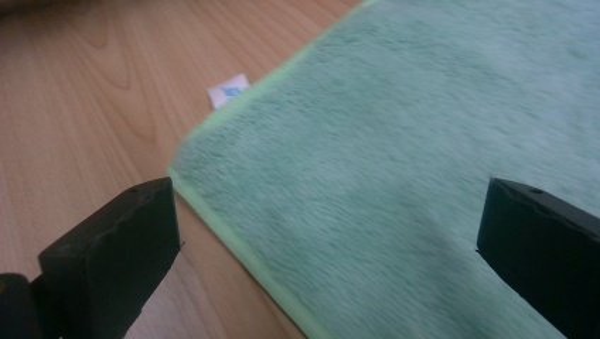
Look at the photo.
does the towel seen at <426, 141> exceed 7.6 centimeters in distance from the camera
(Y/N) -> Y.
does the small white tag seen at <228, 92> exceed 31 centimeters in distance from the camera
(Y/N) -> N.
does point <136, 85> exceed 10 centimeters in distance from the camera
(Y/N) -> Y.
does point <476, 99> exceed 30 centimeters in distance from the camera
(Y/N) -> N.
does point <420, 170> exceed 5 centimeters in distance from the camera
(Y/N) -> Y.
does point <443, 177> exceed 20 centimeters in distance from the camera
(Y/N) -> N.
